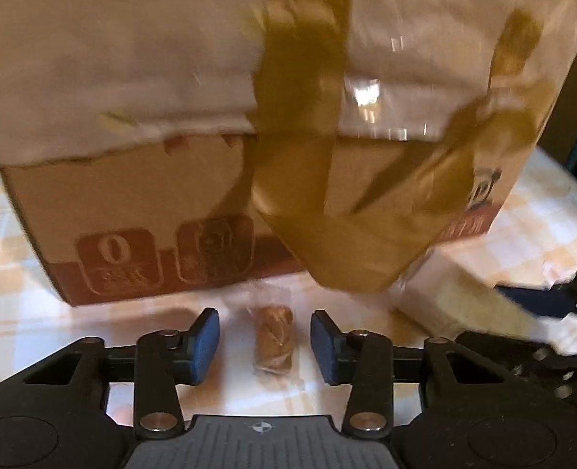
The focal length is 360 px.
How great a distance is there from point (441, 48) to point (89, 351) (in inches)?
6.19

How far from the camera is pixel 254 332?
0.553 ft

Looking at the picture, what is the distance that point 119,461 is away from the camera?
4.6 cm

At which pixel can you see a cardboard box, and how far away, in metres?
(157, 206), 0.130 metres

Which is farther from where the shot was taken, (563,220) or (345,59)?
(563,220)

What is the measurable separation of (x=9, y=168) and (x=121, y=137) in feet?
0.147

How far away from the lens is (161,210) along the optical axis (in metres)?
0.132

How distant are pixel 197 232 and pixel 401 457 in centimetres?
11.9

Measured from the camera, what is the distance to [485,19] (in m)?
0.110

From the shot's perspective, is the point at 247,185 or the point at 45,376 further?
the point at 247,185

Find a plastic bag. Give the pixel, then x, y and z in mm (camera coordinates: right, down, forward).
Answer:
(118, 29), at (-47, -58, 79)

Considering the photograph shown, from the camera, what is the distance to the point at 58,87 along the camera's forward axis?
8.4cm

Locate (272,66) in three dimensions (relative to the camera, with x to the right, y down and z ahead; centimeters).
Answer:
(-0.4, -5.3, 10.4)

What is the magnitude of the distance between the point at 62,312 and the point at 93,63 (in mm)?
131

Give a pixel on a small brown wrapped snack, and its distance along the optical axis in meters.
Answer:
[273,338], 0.162 meters

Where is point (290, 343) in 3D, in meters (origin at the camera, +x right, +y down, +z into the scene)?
(0.001, 0.052, 0.164)

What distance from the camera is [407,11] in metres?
0.101

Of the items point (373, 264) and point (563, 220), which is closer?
point (373, 264)

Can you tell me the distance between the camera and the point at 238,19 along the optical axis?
89mm

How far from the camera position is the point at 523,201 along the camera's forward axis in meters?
0.297
